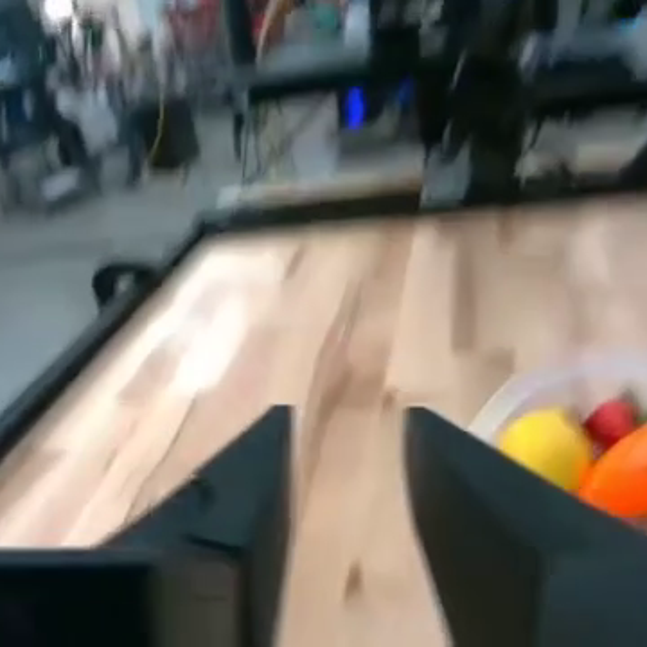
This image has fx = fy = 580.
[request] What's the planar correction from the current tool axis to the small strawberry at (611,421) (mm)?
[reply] It's 157 millimeters right and 95 millimeters down in the gripper's frame.
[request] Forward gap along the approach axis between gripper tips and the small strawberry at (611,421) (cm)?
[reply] 17.6 centimeters.
